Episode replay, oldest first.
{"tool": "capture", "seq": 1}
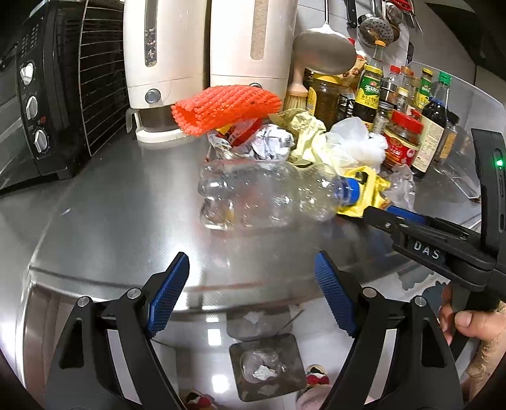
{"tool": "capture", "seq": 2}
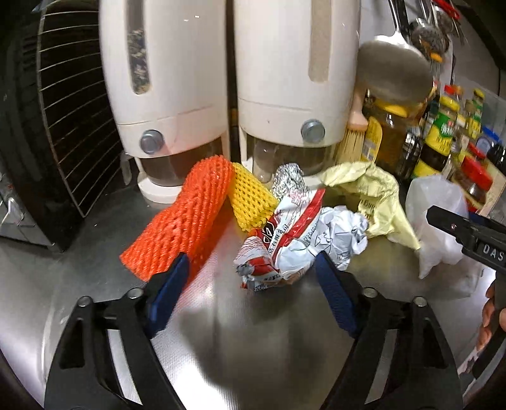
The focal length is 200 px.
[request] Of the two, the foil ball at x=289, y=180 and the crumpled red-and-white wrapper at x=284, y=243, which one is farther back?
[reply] foil ball
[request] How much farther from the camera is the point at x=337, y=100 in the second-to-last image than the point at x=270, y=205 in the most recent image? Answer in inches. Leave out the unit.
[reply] 5.4
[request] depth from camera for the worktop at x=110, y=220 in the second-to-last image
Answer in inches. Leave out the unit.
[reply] 6.9
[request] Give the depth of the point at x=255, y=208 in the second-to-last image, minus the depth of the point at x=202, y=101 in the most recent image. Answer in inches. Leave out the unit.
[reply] -1.0
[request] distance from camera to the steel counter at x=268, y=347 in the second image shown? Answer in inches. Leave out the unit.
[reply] 4.6
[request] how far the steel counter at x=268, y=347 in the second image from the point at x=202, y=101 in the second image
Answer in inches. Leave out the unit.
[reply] 9.4
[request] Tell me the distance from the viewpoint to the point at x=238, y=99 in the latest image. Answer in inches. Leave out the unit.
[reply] 8.5
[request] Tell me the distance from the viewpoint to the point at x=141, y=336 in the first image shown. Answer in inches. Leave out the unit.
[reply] 1.8
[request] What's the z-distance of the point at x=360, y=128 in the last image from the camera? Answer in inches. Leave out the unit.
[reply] 9.8
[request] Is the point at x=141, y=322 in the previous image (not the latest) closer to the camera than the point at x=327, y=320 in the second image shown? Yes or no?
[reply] yes
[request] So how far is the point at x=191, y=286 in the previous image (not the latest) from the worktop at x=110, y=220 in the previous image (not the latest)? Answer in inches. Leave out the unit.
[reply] 5.0
